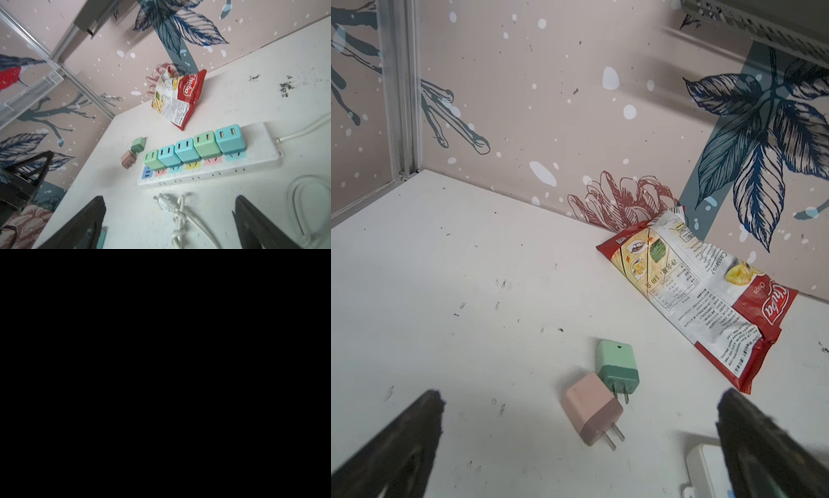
quick check: the power strip near x=257, y=148 left or right of the tool tip
Reply in plain English. Relative to the gripper, the power strip near x=257, y=148 is on the right.
How much does the wrist need to advance for the fingertips to be even with the power strip near x=257, y=148? Reply in plain English. Counting only the direction the gripper points, the power strip near x=257, y=148 is ahead of the jaw tips by 12.6 centimeters.
